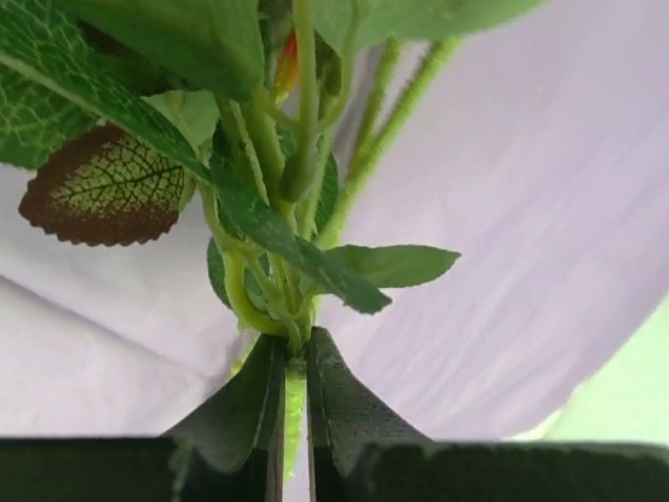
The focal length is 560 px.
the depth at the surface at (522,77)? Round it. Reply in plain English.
The z-distance from the camera to the surface at (522,77) is 19cm.

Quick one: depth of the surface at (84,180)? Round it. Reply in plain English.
The z-distance from the camera to the surface at (84,180) is 10cm.

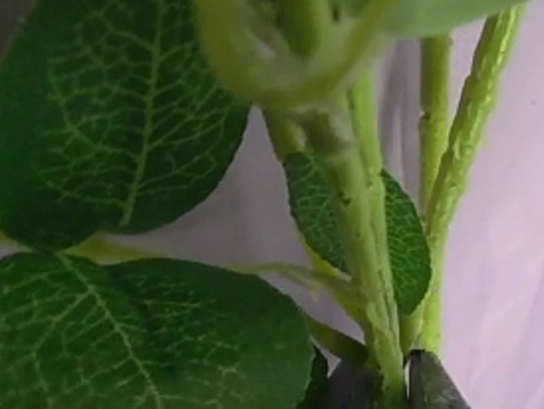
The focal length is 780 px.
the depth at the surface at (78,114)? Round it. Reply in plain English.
The z-distance from the camera to the surface at (78,114) is 8cm.

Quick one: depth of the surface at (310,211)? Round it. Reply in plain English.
The z-distance from the camera to the surface at (310,211) is 11cm.

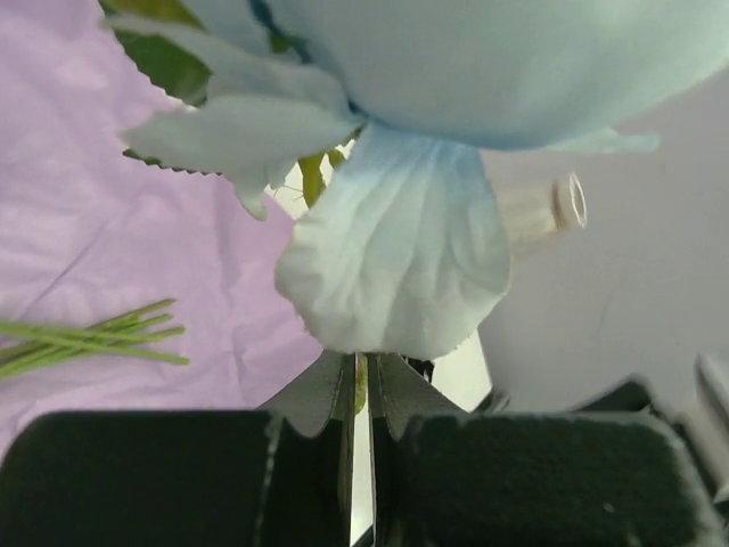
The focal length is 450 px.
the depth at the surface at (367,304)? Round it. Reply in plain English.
The z-distance from the camera to the surface at (367,304) is 8cm.

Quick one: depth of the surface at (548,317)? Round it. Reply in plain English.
The z-distance from the camera to the surface at (548,317) is 81cm.

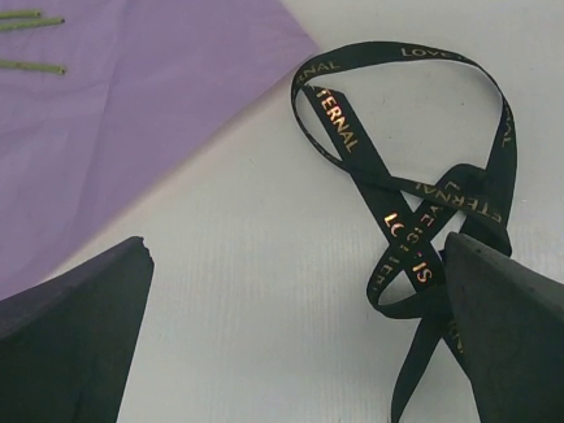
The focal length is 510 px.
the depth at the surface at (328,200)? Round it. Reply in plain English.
The z-distance from the camera to the surface at (328,200) is 36cm.

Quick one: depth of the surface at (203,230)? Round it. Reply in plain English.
The z-distance from the camera to the surface at (203,230) is 38cm.

